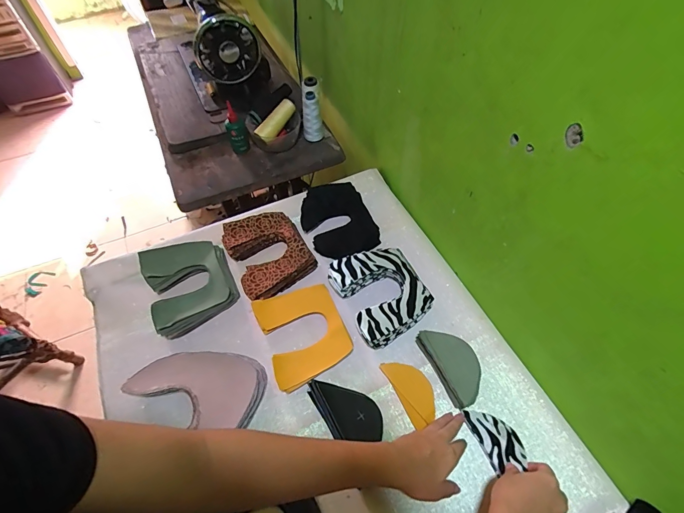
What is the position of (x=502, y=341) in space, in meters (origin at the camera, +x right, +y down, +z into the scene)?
(0.263, 0.140, 0.598)

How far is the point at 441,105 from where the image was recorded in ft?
1.74

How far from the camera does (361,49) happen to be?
73.5cm

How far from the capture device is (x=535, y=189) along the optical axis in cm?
43.4

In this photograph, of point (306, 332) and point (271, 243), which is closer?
point (306, 332)

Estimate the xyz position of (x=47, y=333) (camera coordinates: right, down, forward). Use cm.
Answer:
(-114.7, 30.2, 142.4)

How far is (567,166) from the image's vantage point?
1.254 ft

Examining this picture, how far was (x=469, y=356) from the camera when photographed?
54.1 cm

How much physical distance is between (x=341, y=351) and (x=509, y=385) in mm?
256

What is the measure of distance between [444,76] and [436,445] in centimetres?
47.7

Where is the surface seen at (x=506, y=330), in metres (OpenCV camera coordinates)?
(0.262, 0.119, 0.584)

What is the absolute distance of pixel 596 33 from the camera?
1.059 feet

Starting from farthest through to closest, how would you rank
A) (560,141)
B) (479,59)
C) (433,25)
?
(433,25) → (479,59) → (560,141)

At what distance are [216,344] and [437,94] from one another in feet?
1.69

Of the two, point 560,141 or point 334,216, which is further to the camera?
point 334,216

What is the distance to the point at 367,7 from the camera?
0.66 meters

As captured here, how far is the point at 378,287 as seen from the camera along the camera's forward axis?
2.181 feet

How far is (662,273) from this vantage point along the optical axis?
1.080 ft

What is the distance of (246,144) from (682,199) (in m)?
0.78

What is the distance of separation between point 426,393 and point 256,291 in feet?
1.05

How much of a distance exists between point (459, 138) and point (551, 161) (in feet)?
0.51

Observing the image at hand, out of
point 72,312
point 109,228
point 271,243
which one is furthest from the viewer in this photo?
point 109,228

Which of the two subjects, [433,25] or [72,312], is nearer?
[433,25]
